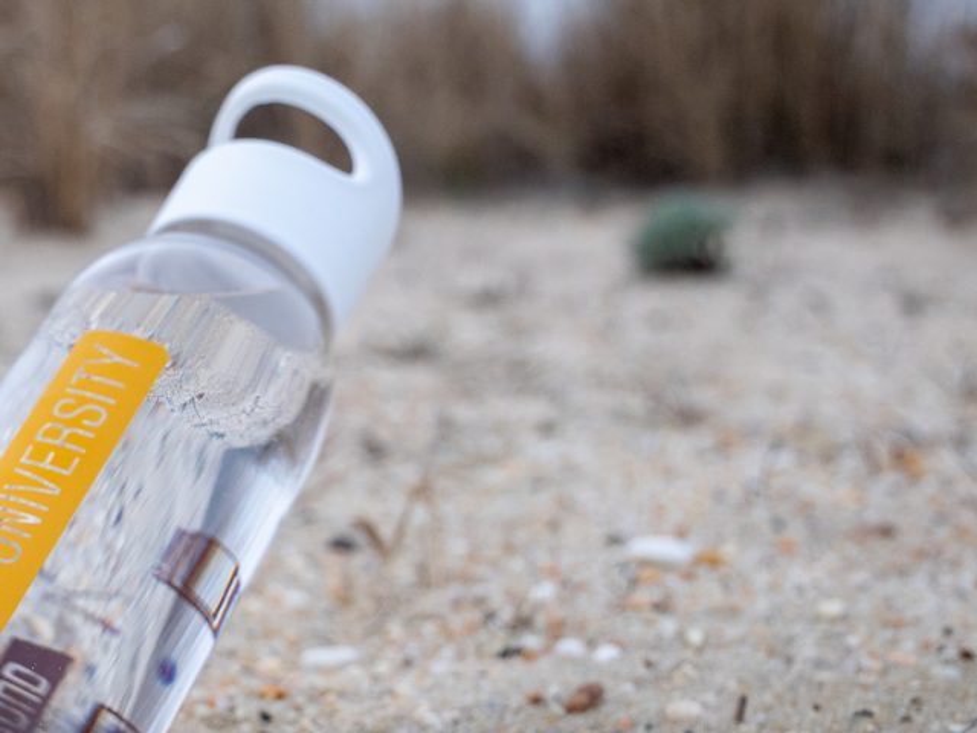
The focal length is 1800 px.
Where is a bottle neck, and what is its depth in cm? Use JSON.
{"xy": [261, 252], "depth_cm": 51.5}
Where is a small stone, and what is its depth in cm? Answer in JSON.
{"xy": [661, 552], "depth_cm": 67.7}
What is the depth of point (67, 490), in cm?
45.6
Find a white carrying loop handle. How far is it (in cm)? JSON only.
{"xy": [321, 107], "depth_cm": 52.2}
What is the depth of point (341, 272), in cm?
53.0
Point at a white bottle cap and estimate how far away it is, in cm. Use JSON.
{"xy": [299, 185], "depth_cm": 51.9}
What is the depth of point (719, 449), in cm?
80.7
